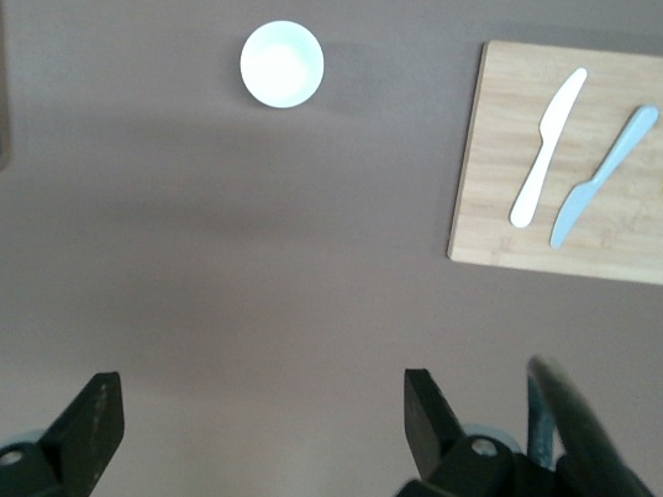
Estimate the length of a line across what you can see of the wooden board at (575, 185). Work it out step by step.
Actual span: about 23.7 cm
Opposite edges: (566, 272), (590, 50)
Span in the image = sqrt((590 - 566)^2 + (272 - 50)^2) = 223 px
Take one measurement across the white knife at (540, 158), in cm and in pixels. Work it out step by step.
Actual span: about 16.8 cm
Opposite edges: (514, 226), (573, 73)
Span in the image = sqrt((573 - 514)^2 + (226 - 73)^2) = 164 px
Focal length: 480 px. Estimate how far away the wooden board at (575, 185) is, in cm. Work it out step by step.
Depth = focal length * actual span / span in the image = 480 * 23.7 / 223 = 51.0 cm
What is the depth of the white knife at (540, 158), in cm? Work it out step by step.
Depth = focal length * actual span / span in the image = 480 * 16.8 / 164 = 49.2 cm
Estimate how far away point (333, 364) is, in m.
0.58
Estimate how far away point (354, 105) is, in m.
0.52
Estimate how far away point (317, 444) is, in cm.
60.4
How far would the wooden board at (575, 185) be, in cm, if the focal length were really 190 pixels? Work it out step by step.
Depth = focal length * actual span / span in the image = 190 * 23.7 / 223 = 20.2 cm
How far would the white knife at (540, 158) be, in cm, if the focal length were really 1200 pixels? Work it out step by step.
Depth = focal length * actual span / span in the image = 1200 * 16.8 / 164 = 122.9 cm
